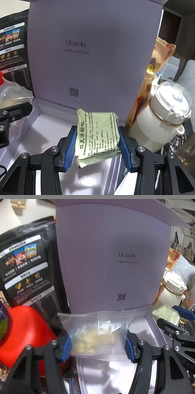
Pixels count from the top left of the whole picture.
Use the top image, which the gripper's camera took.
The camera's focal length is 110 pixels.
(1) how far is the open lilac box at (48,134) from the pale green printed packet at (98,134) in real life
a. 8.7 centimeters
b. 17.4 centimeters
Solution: b.
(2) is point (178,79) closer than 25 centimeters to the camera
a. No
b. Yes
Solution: a.
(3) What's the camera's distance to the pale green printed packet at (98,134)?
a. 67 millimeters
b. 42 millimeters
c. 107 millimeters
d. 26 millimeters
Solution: c.
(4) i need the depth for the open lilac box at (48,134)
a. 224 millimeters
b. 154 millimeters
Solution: a.
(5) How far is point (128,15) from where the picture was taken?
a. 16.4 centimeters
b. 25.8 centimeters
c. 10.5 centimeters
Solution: c.
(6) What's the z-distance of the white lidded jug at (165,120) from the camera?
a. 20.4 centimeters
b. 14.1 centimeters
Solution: b.
